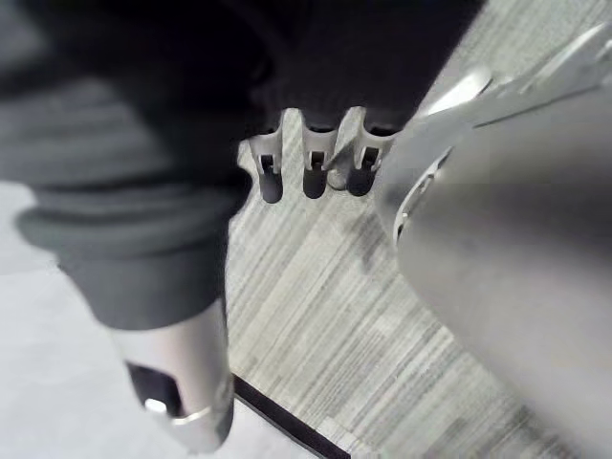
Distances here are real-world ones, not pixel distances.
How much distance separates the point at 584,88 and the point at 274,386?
2.362 ft

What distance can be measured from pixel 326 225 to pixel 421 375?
1.197ft

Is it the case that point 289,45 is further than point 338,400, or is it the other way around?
point 338,400

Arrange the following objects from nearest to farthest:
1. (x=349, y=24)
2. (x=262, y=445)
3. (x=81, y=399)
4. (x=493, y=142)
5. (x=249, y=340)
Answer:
(x=349, y=24)
(x=493, y=142)
(x=81, y=399)
(x=262, y=445)
(x=249, y=340)

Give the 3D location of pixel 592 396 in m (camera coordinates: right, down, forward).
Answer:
(0.098, 0.053, 0.091)

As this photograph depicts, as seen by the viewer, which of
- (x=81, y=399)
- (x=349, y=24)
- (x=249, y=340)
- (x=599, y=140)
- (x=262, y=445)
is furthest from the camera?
(x=249, y=340)

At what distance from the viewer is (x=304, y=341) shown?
648 millimetres

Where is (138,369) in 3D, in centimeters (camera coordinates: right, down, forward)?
(-3.8, 3.2, 7.0)

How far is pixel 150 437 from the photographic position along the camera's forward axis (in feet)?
1.61

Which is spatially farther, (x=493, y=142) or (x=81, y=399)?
(x=81, y=399)

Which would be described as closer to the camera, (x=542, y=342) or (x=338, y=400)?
(x=542, y=342)

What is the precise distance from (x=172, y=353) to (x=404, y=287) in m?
0.57

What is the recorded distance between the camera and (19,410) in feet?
1.38

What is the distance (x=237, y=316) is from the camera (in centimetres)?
68.7

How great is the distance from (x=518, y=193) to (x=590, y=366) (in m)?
0.07

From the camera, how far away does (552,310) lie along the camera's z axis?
99 millimetres

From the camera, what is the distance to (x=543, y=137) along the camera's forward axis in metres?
0.12

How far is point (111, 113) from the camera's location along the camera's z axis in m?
0.05

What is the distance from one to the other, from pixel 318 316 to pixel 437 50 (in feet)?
1.98

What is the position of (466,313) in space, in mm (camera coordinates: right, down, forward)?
(84, 38, 142)

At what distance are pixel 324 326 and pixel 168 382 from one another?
23.18 inches

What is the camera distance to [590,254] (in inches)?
3.49

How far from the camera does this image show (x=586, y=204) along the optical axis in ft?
0.30
